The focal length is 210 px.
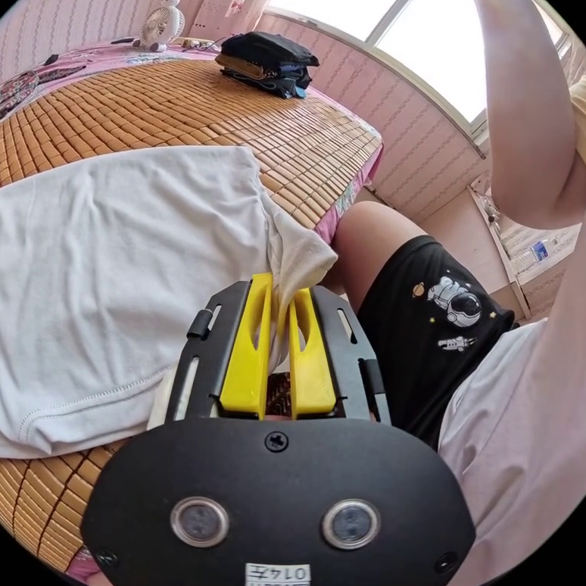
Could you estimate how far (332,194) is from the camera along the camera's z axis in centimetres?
36.2

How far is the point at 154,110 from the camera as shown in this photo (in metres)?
0.260

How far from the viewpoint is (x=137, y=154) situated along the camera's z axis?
210 millimetres

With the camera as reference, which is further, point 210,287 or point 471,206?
point 471,206

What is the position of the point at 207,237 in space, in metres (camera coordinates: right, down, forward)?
(-0.093, -0.059, 0.215)

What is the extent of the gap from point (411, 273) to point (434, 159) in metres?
1.528

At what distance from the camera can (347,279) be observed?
0.342 meters

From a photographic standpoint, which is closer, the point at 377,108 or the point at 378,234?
the point at 378,234

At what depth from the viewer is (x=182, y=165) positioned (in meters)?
0.237

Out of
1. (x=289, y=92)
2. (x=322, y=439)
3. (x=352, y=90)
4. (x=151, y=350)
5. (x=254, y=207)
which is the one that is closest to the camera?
(x=322, y=439)

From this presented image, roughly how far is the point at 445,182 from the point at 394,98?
700 mm

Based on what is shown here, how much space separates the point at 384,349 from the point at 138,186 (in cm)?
35.9

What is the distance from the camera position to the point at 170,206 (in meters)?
0.208

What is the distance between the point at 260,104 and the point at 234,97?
0.074 m

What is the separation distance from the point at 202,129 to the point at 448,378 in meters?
0.501

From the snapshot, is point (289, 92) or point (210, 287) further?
point (289, 92)

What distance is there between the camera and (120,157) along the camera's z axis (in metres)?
0.196

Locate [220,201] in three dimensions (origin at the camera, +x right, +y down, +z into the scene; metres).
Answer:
(-0.090, -0.114, 0.241)

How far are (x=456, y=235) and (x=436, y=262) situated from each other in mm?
1209

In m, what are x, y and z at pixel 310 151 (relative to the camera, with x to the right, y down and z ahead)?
(0.040, -0.307, 0.402)

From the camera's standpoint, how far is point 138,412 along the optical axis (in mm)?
128

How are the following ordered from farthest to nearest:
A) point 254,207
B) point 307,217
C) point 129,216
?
1. point 307,217
2. point 254,207
3. point 129,216

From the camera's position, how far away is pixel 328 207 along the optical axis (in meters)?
0.340
